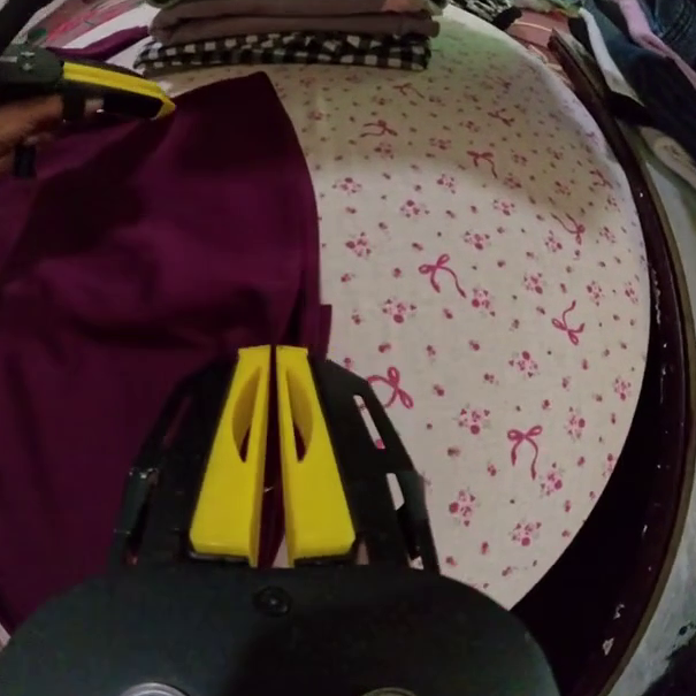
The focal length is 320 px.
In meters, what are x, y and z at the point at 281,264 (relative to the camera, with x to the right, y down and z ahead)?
(-0.039, -0.051, 0.188)

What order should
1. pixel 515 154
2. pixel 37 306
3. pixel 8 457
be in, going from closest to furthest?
pixel 8 457 < pixel 37 306 < pixel 515 154

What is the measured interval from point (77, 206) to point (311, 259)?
0.712 ft

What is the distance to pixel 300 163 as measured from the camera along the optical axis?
0.211m

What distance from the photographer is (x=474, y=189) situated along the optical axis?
0.745 ft

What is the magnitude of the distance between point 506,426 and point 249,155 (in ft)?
0.836

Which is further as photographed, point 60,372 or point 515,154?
point 515,154

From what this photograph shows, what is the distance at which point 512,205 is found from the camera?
0.740ft

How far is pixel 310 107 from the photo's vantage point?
249mm

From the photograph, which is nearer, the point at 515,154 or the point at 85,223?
the point at 85,223

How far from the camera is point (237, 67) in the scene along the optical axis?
0.275m

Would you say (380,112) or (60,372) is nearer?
(60,372)

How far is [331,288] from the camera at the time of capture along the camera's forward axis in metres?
0.195

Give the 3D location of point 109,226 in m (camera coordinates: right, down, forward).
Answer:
(-0.177, -0.097, 0.190)

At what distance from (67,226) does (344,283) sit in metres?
0.237

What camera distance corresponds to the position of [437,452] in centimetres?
17.1

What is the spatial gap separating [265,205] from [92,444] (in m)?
0.195

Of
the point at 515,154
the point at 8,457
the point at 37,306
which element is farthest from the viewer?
the point at 515,154

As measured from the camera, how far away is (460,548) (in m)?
0.157

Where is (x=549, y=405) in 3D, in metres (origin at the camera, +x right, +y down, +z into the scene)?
(0.127, 0.034, 0.183)

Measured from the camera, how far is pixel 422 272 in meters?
0.202

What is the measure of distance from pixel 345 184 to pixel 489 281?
120 mm

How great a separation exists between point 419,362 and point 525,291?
9.3 centimetres
